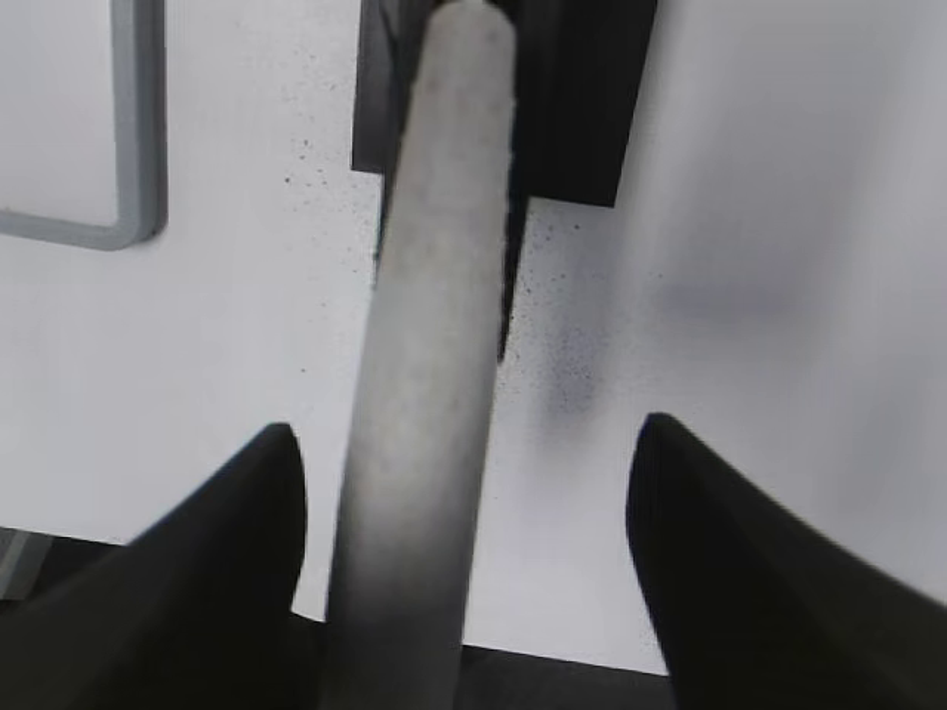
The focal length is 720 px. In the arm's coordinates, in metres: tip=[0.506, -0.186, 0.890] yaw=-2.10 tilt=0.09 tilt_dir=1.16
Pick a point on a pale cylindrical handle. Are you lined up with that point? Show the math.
Pale cylindrical handle: pixel (431, 372)
Where the gripper would land: (469, 479)
Gap right in the picture ~ -0.002 m
Gap up in the picture ~ 0.036 m
Picture right, in the arm's axes = (cos(yaw), sin(yaw)) = (cos(-2.10), sin(-2.10)) = (-0.505, -0.863)
Picture up, in the arm's axes = (-sin(yaw), cos(yaw)) = (0.863, -0.505)
Move = gap right * picture right + gap up * picture up = -0.002 * (-0.505, -0.863) + 0.036 * (0.863, -0.505) = (0.032, -0.016) m
Target = tip + move = (0.506, -0.186) + (0.032, -0.016) = (0.538, -0.202) m
Distance to move = sqrt(0.032**2 + (-0.016)**2) = 0.036 m
Lined up (within 0.02 m)? 0.036 >= 0.02, so no
